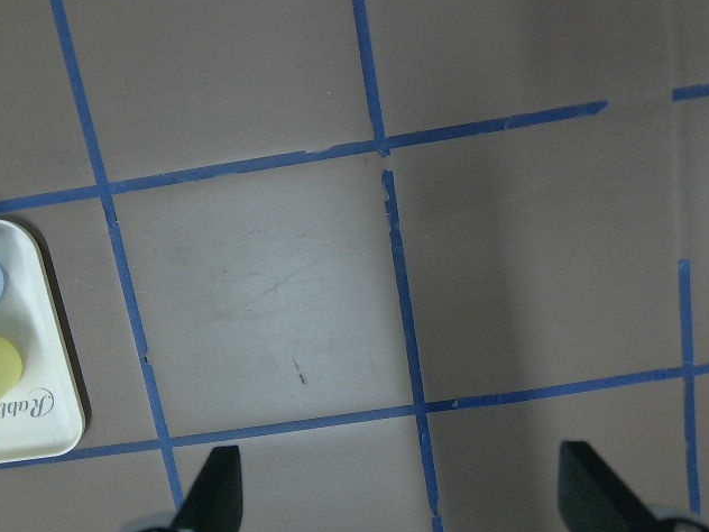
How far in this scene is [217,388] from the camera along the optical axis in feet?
1.573

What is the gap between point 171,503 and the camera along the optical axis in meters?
0.505

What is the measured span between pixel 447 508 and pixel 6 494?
430 mm

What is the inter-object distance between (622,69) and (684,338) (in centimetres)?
24.0

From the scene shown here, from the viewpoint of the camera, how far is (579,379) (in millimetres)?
468

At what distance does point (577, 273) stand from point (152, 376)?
39.2cm

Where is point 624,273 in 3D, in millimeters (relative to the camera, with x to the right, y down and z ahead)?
(233, 6, 447)

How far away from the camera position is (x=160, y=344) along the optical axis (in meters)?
0.473

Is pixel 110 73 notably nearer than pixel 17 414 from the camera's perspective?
Yes

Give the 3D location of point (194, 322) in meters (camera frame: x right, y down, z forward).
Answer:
(-0.144, 0.051, 0.468)

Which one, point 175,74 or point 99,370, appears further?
point 99,370

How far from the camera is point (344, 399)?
1.567ft

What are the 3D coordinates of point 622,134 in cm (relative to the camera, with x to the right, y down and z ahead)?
(22.0, -10.8, 42.4)

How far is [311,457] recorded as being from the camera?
490 mm

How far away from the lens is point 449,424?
0.480 metres

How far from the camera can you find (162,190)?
0.445 metres

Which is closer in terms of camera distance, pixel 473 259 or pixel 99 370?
pixel 473 259

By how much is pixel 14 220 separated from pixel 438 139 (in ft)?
1.224

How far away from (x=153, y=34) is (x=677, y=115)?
43.1 cm

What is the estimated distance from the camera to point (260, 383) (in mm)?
477

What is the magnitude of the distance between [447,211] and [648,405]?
259 mm
